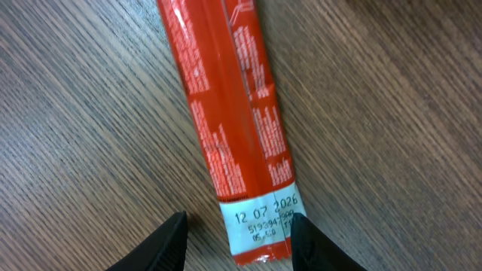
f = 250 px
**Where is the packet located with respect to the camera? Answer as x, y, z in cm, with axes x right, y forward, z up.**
(-0.9, 8.7, 3.7)

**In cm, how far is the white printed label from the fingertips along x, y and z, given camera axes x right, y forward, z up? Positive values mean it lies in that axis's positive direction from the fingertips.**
(0.8, -0.2, 0.3)

